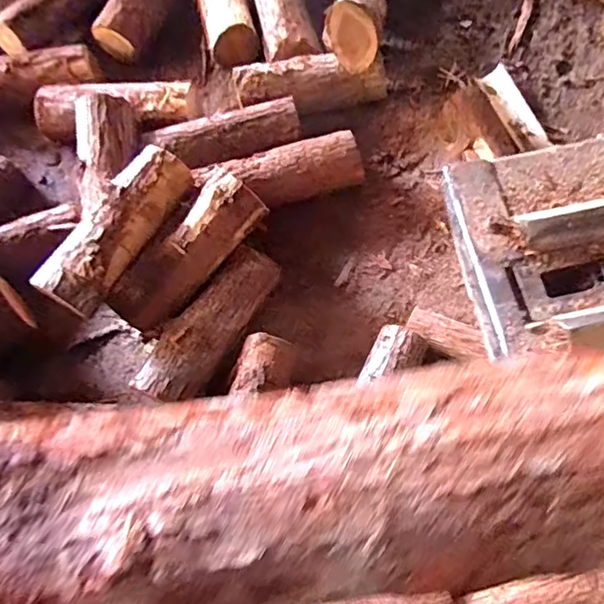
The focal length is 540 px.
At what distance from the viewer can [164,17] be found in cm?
217.5

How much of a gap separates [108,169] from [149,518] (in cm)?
159.5

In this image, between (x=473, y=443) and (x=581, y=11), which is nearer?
(x=473, y=443)

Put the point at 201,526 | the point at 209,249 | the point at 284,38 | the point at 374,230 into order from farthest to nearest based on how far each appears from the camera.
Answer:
1. the point at 284,38
2. the point at 374,230
3. the point at 209,249
4. the point at 201,526

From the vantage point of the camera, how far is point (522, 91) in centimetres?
189.3

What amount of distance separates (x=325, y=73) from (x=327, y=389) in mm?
1667

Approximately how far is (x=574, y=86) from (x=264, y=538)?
2.040 meters

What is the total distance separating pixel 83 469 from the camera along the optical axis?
1.199ft

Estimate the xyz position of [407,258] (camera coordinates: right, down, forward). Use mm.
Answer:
(331, -124, 1636)

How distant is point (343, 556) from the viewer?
1.013ft

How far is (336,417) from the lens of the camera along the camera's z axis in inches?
13.88

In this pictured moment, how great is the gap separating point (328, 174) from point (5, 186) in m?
1.027

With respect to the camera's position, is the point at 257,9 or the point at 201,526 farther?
the point at 257,9

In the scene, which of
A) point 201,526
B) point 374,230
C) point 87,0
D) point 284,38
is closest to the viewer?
point 201,526

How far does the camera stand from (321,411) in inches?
14.26

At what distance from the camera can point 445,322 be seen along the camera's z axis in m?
1.419

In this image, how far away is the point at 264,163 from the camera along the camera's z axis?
1706mm

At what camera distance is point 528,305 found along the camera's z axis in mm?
602

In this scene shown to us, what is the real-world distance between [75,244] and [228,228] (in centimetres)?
37.9

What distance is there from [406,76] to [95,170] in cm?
107.7

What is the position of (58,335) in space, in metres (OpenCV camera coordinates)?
(-0.686, 0.111, 1.666)

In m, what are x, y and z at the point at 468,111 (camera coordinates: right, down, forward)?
(0.536, -0.589, 1.722)
